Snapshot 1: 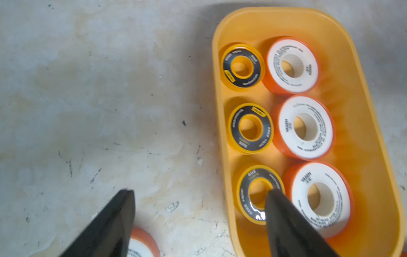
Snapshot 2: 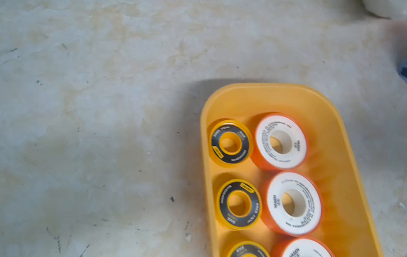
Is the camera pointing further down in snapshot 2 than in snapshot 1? No
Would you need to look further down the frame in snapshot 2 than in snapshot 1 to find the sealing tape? Yes
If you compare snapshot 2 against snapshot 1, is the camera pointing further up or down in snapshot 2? Up
